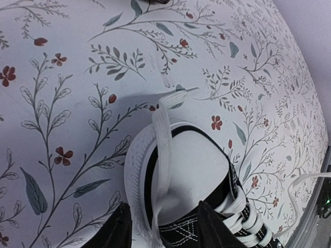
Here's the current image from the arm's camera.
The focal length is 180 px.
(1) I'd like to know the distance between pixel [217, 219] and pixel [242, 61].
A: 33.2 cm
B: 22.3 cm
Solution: B
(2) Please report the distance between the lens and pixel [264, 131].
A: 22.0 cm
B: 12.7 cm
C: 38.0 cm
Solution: A
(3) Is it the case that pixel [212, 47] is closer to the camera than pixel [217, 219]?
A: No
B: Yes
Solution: A
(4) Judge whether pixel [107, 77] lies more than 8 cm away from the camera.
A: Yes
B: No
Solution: A
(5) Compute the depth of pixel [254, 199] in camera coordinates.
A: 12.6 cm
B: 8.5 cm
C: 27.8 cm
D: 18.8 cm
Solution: D
